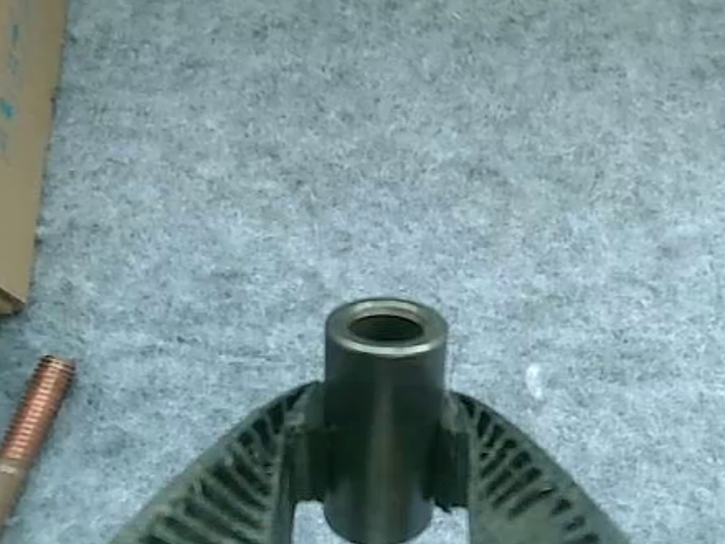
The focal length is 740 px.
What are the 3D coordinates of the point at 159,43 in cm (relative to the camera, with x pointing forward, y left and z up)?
(24.1, 6.4, 7.2)

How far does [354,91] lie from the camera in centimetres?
23.4

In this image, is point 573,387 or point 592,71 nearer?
point 573,387

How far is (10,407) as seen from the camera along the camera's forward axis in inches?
8.11

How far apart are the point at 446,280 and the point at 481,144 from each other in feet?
0.15

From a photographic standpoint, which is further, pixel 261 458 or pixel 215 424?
pixel 215 424

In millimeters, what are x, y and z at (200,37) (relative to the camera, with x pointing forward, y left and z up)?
(242, 51, 75)

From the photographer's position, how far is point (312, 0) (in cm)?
24.5

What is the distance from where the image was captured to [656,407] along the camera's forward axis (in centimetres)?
20.0

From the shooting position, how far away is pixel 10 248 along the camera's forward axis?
0.673 ft

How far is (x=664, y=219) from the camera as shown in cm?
21.7

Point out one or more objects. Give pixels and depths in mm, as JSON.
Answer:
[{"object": "sleeve", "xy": [385, 420], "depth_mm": 106}]

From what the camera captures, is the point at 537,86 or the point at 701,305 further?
the point at 537,86

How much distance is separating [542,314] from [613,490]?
0.05 m

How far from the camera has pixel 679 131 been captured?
0.743 ft

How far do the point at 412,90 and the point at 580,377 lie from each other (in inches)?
4.03

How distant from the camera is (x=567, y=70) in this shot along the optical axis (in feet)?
0.77

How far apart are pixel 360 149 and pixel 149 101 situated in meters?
0.07
